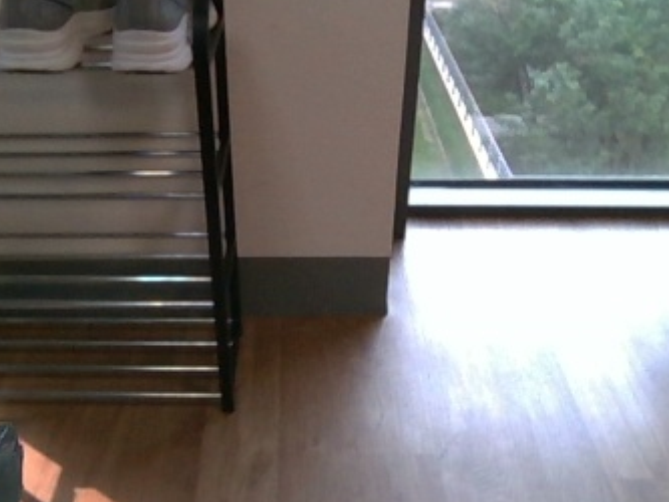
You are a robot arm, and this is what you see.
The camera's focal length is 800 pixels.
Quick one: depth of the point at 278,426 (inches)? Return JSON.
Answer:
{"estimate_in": 44.1}
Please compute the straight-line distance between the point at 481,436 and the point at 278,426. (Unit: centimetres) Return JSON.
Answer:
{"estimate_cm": 28.3}
